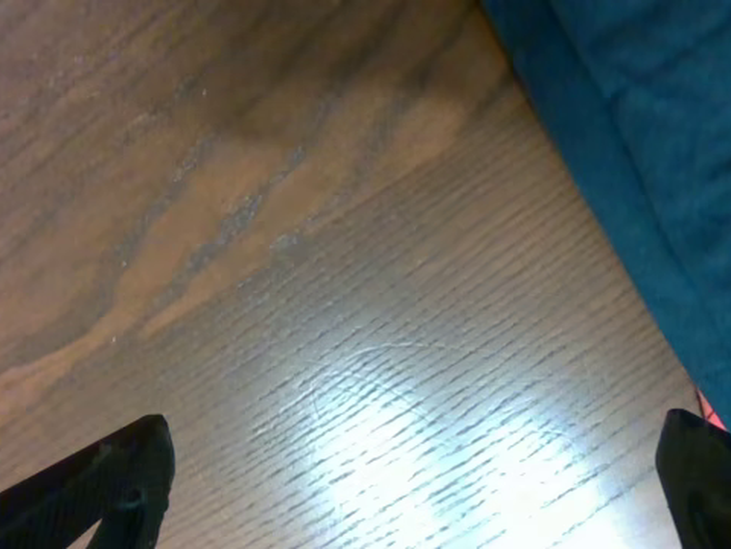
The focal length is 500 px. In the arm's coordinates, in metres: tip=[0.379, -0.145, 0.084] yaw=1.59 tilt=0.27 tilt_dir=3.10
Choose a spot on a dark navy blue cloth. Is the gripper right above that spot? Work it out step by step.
Dark navy blue cloth: pixel (718, 104)
Where the gripper would land: (408, 324)
Gap right in the image: about 0.100 m
Gap up in the image: about 0.077 m
Image right, in the arm's axes = (cos(yaw), sin(yaw)) = (cos(1.59), sin(1.59)) = (-0.019, 1.000)
Image up, in the arm's axes = (-sin(yaw), cos(yaw)) = (-1.000, -0.019)
Move = gap right * image right + gap up * image up = 0.100 * (-0.019, 1.000) + 0.077 * (-1.000, -0.019) = (-0.079, 0.099) m
Target = tip + move = (0.379, -0.145) + (-0.079, 0.099) = (0.300, -0.046) m
Distance to move = sqrt((-0.079)^2 + 0.099^2) = 0.127 m
Lined up (within 0.02 m)? 0.127 >= 0.02, so no
